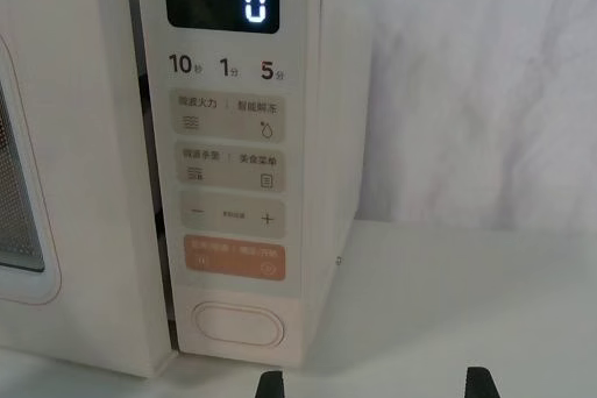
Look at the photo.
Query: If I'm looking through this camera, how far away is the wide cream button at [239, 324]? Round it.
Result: Around 0.28 m.
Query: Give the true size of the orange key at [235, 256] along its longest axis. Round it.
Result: It's 0.06 m long.
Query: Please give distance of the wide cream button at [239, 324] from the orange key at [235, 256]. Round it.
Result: Around 0.05 m.
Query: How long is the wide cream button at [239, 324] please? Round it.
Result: 0.06 m.
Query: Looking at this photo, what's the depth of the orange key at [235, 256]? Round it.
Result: It's roughly 0.26 m from the lens.
